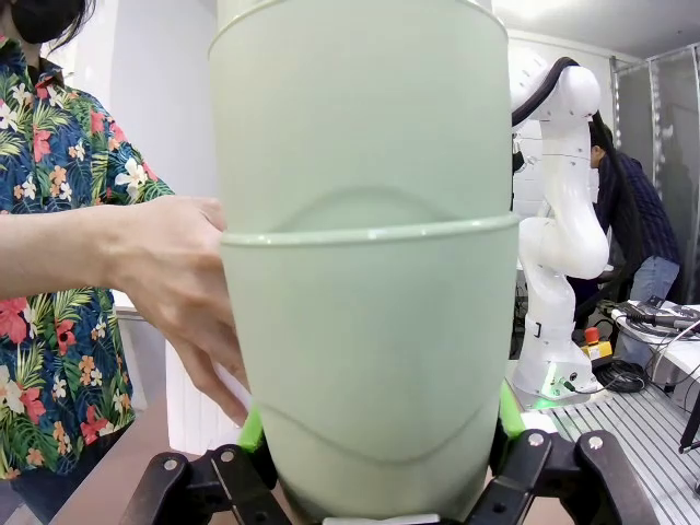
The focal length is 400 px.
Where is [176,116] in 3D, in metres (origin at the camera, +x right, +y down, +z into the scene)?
(-1.171, -1.030, 2.355)

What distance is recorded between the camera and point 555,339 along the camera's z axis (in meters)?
0.805

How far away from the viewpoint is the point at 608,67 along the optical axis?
3.131 metres

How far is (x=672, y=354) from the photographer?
2.454ft

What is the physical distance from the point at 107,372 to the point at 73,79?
6.036ft

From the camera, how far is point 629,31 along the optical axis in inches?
96.86

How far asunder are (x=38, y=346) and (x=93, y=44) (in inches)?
74.68

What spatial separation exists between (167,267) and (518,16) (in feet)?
12.497

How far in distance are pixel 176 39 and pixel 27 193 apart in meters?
2.413

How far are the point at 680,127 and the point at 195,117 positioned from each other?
405.2 centimetres

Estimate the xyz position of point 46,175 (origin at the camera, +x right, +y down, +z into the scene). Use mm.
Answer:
(-420, -130, 421)

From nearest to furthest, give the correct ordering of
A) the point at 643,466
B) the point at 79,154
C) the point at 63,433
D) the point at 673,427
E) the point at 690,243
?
the point at 63,433
the point at 79,154
the point at 643,466
the point at 673,427
the point at 690,243

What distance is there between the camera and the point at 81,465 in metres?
0.466

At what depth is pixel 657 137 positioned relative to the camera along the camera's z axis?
9.018 feet

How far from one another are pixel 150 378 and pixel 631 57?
512.8 cm

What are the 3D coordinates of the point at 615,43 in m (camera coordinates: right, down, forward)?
(2.587, -2.222, 2.805)

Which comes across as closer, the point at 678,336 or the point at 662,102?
the point at 678,336

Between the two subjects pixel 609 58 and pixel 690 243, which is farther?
pixel 609 58

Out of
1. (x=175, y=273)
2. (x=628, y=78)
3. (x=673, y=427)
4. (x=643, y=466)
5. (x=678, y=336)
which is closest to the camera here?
(x=175, y=273)

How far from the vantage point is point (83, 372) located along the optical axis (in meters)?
0.492

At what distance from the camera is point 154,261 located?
8.22 inches

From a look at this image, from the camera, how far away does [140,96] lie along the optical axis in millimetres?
1894

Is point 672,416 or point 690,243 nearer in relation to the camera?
point 672,416
